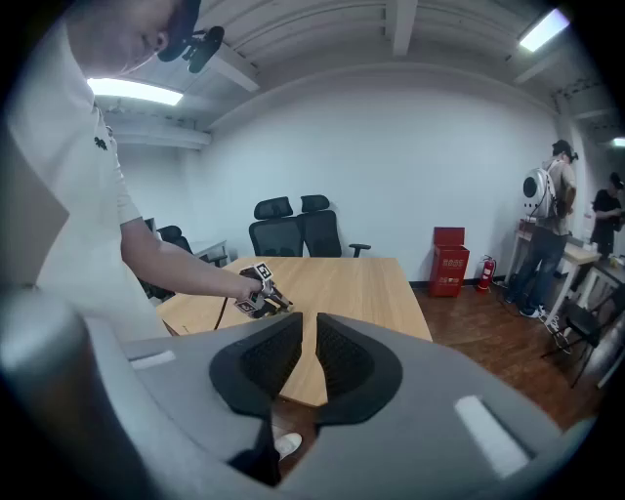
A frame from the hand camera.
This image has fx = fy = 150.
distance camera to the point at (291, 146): 143.1 cm
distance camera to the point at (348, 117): 122.0 cm
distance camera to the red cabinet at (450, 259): 121.4 cm
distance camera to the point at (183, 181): 171.0 cm
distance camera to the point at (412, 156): 120.9 cm
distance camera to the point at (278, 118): 134.5 cm
